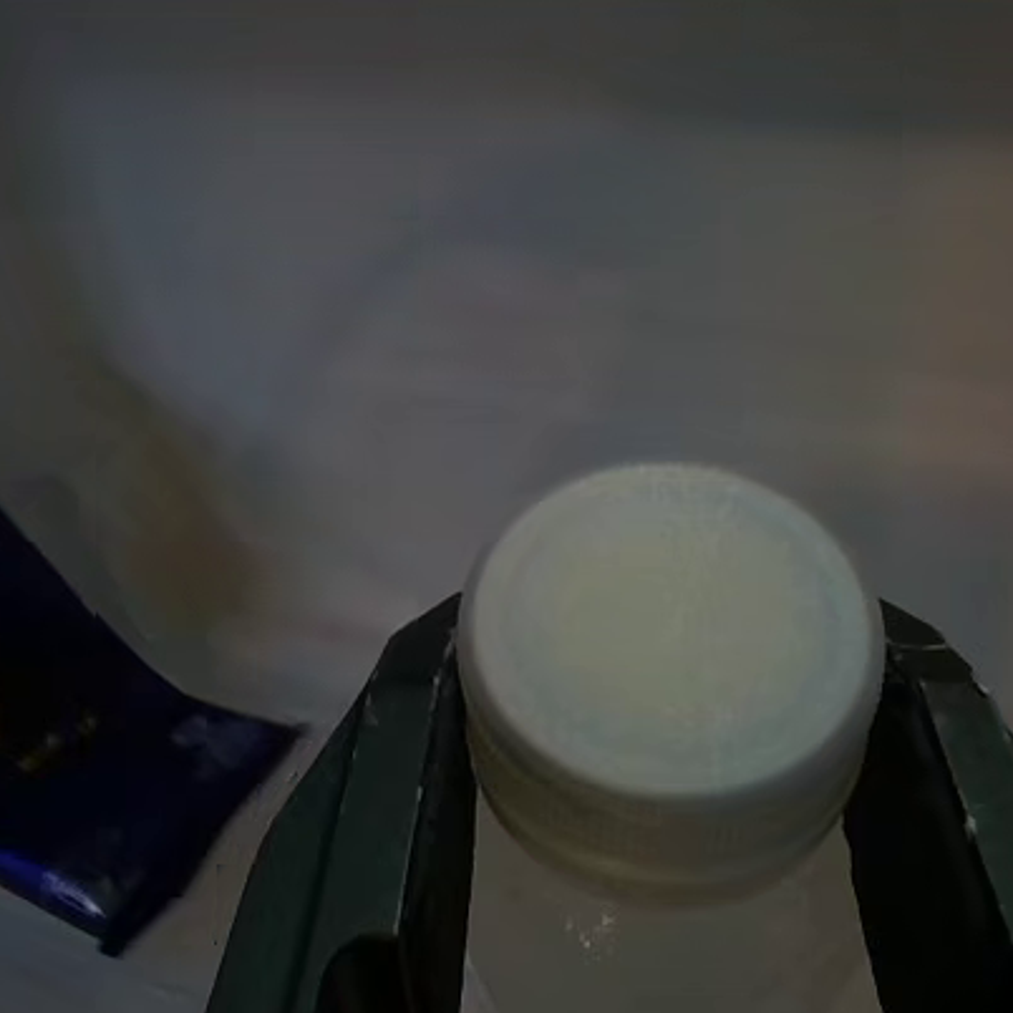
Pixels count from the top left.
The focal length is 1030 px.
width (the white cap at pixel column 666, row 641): 3 cm
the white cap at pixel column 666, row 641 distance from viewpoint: 8 cm
